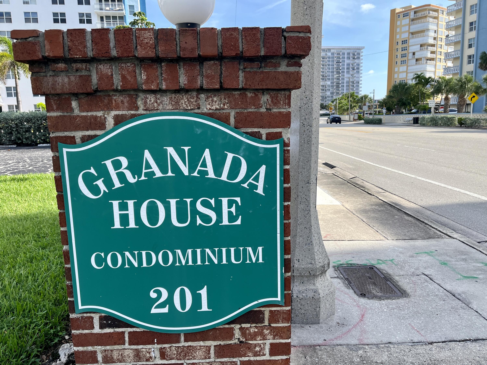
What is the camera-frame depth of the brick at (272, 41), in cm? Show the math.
Edge pixels: (272, 27), (272, 55)
Physical size parallel to the image plane ≈ 10.2 cm
Apparent size = 55 − 27 = 28 px
Focal length ≈ 370 px
Distance = focal length × physical size / apparent size = 370 × 10.2 / 28 = 134.8 cm
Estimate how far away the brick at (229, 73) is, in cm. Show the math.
Edge pixels: (231, 61), (230, 88)
Physical size parallel to the image plane ≈ 10.0 cm
Apparent size = √((231 − 230)² + (88 − 61)²) = 27 px
Distance = focal length × physical size / apparent size = 370 × 10.0 / 27 = 137.0 cm
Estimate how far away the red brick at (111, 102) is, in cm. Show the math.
Edge pixels: (78, 103), (136, 101)
Physical size parallel to the image plane ≈ 21.1 cm
Apparent size = √((136 − 78)² + (103 − 101)²) = 58 px
Distance = focal length × physical size / apparent size = 370 × 21.1 / 58 = 134.6 cm
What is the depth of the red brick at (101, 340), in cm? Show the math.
Edge pixels: (72, 339), (124, 337)
Physical size parallel to the image plane ≈ 20.9 cm
Apparent size = √((124 − 72)² + (339 − 337)²) = 52 px
Distance = focal length × physical size / apparent size = 370 × 20.9 / 52 = 148.7 cm
